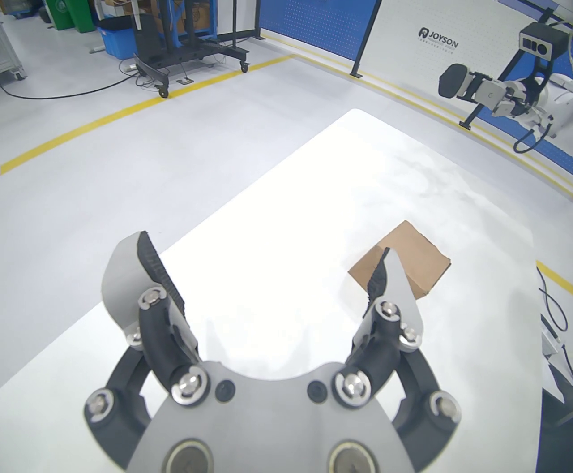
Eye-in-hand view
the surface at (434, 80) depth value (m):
2.2
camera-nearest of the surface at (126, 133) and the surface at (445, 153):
surface at (126, 133)
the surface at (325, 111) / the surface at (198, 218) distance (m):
1.6
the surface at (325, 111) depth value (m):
1.9
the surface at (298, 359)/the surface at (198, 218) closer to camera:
surface at (298, 359)
